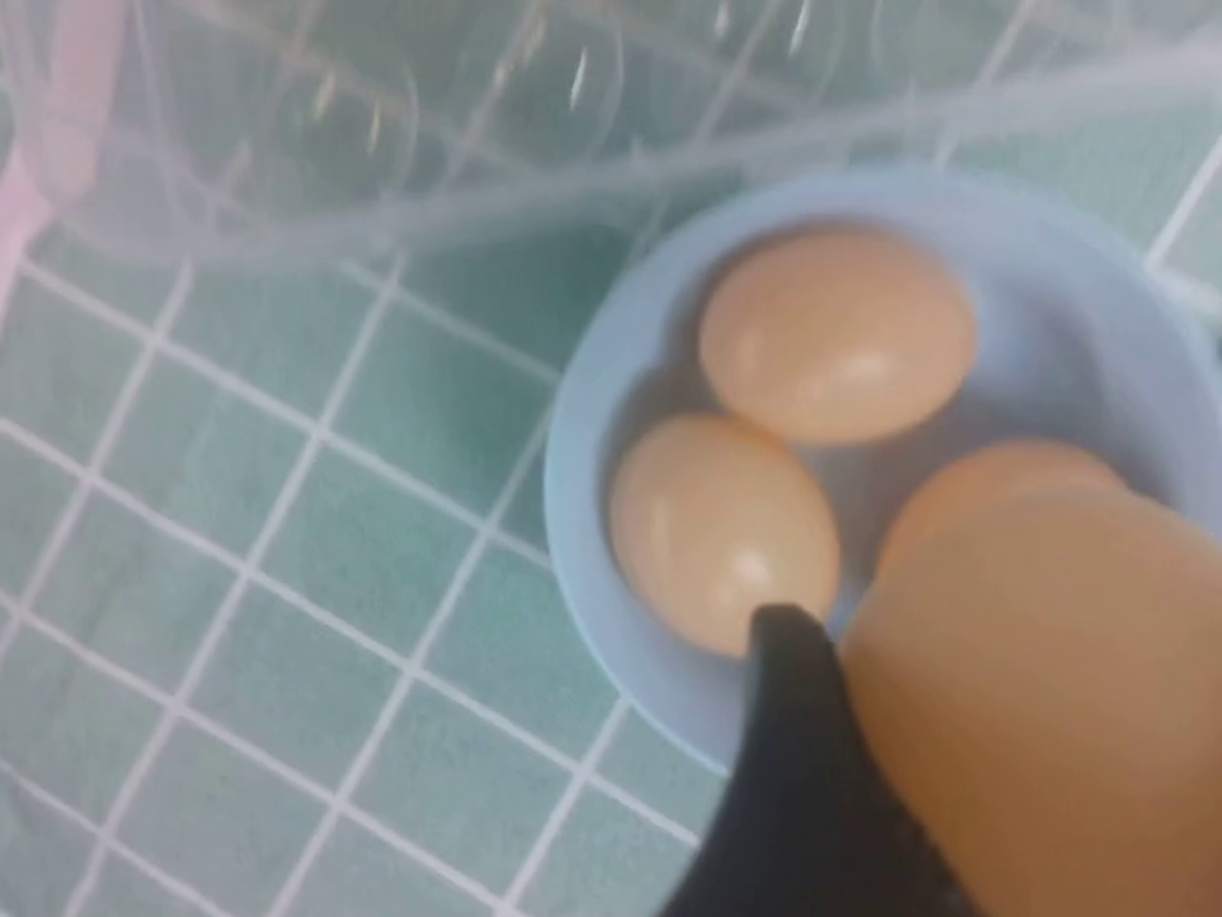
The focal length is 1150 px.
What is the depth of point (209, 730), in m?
0.29
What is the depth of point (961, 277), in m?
0.23
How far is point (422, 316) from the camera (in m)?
0.28
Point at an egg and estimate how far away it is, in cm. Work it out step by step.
Pixel: (722, 526)
Opposite edges: (627, 578), (816, 481)
Span in pixels = √((816 - 627)² + (578 - 481)²) = 212 px
Real span ≈ 4.2 cm
Distance from the camera = focal length × real span / span in pixels = 1150 × 4.2 / 212 = 22.8 cm
